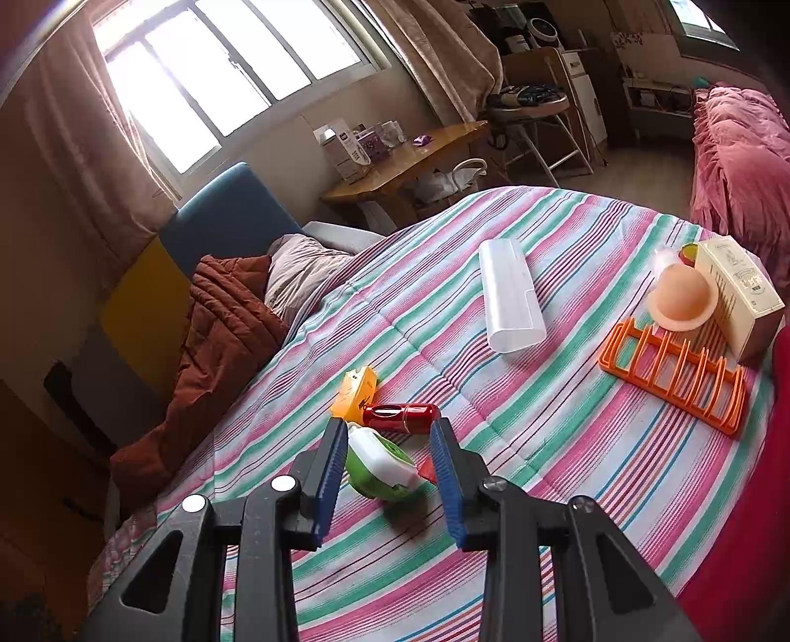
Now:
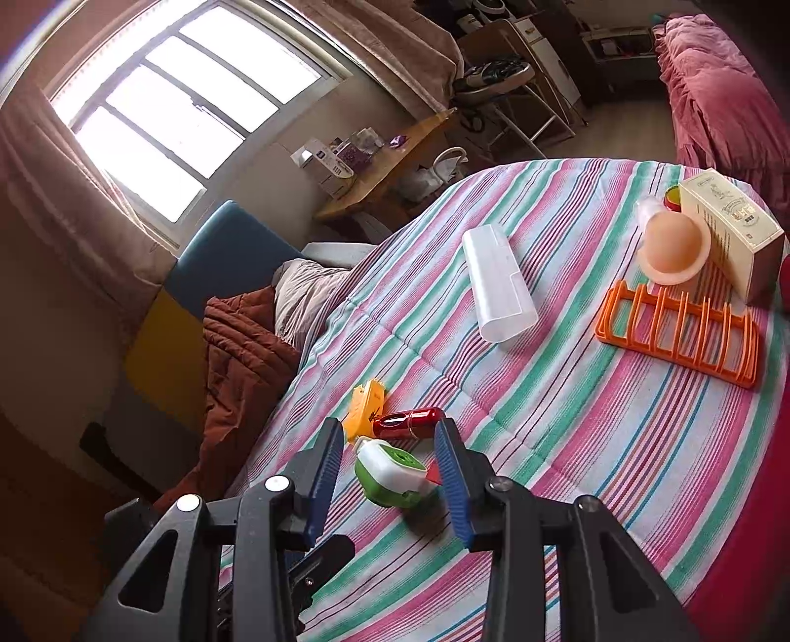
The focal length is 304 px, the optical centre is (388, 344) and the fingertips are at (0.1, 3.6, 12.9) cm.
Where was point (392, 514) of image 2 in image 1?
[372, 505]
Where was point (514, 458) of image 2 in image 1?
[507, 465]
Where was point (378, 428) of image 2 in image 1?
[368, 417]
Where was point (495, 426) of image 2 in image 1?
[491, 432]
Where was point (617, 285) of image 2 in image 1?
[627, 321]
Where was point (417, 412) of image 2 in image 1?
[413, 406]
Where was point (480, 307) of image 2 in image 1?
[491, 316]
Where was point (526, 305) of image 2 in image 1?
[537, 323]
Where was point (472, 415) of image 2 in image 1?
[468, 418]
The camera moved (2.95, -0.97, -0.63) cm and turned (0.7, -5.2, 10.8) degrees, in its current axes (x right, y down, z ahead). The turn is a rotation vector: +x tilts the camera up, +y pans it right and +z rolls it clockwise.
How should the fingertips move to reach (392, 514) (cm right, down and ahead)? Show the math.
Same point in image 1: (372, 505)
Lens distortion: large, but it mostly cancels out here
Corrected for the turn = (372, 505) rotated by (-0.7, 5.2, -10.8) degrees = (431, 508)
Parallax in x = 431 − 392 = 39 px
Pixels from centre = 431 − 388 = 43 px
Depth = (focal length × move right − pixels from centre × move ahead) ÷ parallax = (304 × 2.95 − 43 × (-0.63)) ÷ 39 = (896.8 − (-27.09)) ÷ 39 = 923.89 ÷ 39 = 23.7 cm
Right of the camera ≈ 0.4 cm
Down from the camera ≈ 14.9 cm
Offset = (right, down, depth) − fingertips = (0.4, 14.9, 23.7) − (0.1, 3.6, 12.9) = (0.3, 11.3, 10.8) cm
Between the fingers? no
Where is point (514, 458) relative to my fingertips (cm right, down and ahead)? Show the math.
Same point in image 1: (507, 465)
Lens distortion: too large to triangulate
Depth ≈ 19.3 cm
Right of the camera ≈ 9.0 cm
Down from the camera ≈ 8.1 cm
Offset = (right, down, depth) − fingertips = (9.0, 8.1, 19.3) − (0.1, 3.6, 12.9) = (8.9, 4.5, 6.4) cm
Between the fingers? no
